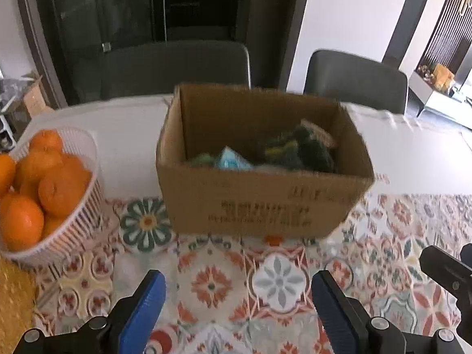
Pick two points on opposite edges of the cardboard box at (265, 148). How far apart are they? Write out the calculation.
Physical span: about 19.9 cm
Endpoints: (262, 235), (268, 90)
Span in pixels = sqrt((268 - 262)^2 + (235 - 90)^2) = 145 px
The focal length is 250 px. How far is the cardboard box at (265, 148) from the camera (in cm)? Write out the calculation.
Depth = focal length * physical span / span in pixels = 250 * 19.9 / 145 = 34.3 cm
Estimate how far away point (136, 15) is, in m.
0.964
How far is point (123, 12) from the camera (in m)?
0.931
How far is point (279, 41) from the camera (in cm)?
124.5
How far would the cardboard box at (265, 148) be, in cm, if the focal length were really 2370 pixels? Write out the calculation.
Depth = focal length * physical span / span in pixels = 2370 * 19.9 / 145 = 325.3 cm
